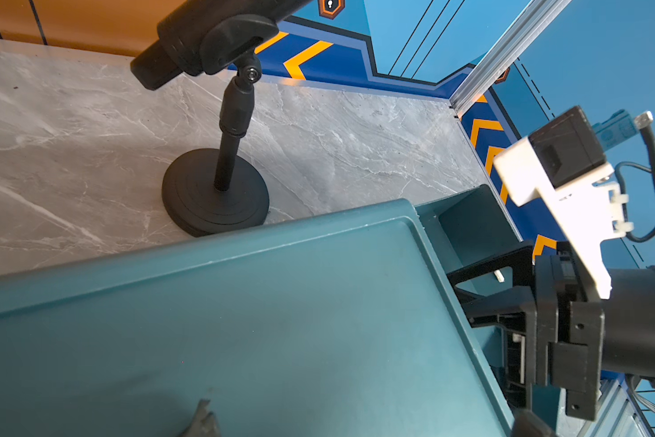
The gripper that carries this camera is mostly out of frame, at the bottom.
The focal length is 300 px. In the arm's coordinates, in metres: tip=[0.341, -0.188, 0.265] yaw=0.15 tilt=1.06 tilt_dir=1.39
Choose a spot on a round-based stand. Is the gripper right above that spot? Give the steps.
Round-based stand: pixel (206, 211)
Where the gripper would land: (333, 428)
Gap right in the image: about -0.076 m
Gap up in the image: about 0.201 m
Image right, in the arm's axes = (cos(yaw), sin(yaw)) = (cos(0.15), sin(0.15)) = (0.989, 0.149)
Image up, in the arm's axes = (-sin(yaw), cos(yaw)) = (-0.149, 0.989)
Move = gap right * image right + gap up * image up = -0.076 * (0.989, 0.149) + 0.201 * (-0.149, 0.989) = (-0.105, 0.187) m
Target = tip + move = (0.341, -0.188) + (-0.105, 0.187) = (0.236, -0.001) m
Length of the move = sqrt((-0.105)^2 + 0.187^2) = 0.214 m
Lined up (within 0.02 m)? 0.214 >= 0.02, so no
